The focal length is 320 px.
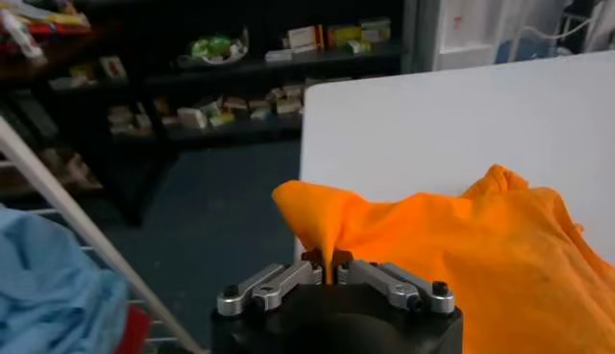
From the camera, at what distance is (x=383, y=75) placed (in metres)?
1.809

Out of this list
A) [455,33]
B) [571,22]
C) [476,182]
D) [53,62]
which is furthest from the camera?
[571,22]

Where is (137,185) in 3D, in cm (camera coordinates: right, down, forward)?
(-91.4, 2.8, 166.3)

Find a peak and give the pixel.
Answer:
(322,226)

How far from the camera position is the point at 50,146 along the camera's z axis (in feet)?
6.251

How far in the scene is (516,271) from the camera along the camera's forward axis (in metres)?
0.257

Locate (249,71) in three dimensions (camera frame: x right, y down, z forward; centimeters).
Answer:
(-31.1, -54.9, 160.4)

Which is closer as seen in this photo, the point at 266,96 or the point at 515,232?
the point at 515,232

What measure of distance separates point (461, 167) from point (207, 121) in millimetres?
1753

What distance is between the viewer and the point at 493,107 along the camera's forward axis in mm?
457

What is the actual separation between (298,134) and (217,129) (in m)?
0.479

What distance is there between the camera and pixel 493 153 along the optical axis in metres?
0.383

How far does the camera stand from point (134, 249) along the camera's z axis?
4.640 feet

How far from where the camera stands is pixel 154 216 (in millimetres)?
1553

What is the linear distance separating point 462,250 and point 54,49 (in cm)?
147.0

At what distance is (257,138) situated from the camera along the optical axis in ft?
6.422

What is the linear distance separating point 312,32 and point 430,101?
133.9 centimetres

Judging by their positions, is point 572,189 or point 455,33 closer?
point 572,189
